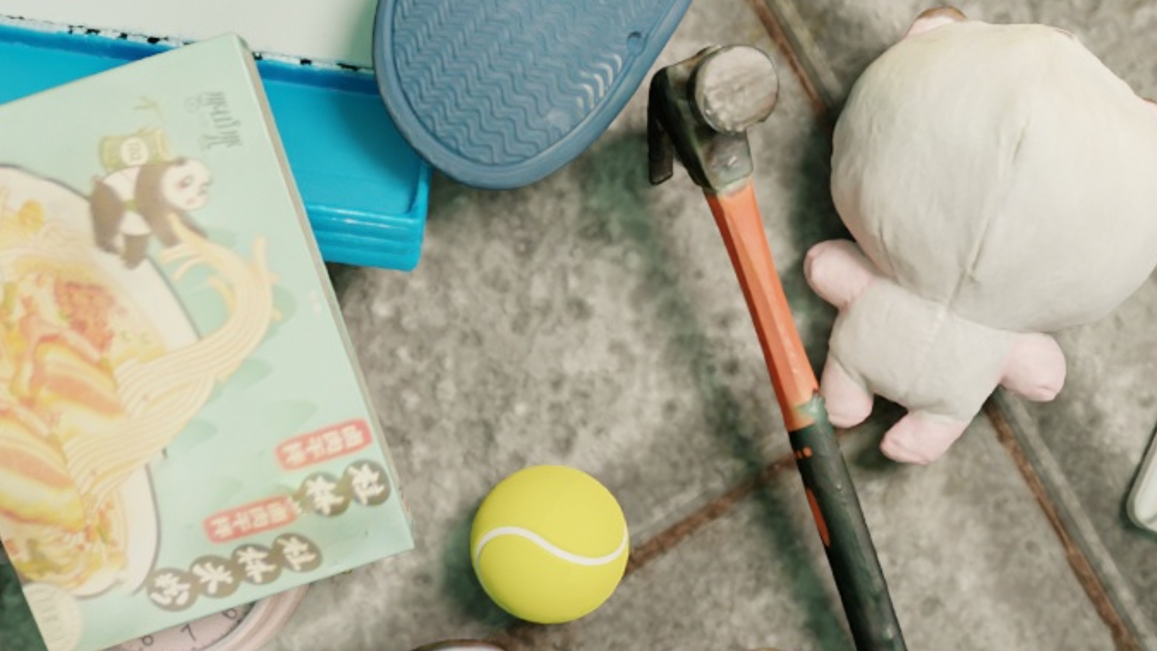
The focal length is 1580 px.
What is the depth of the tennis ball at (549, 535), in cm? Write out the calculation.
Edge pixels: (469, 543), (631, 543)
Real size ≈ 6.7 cm
Size in the image = 631 - 469 = 162 px
Depth = focal length * real size / size in the image = 1580 * 6.7 / 162 = 65.3 cm
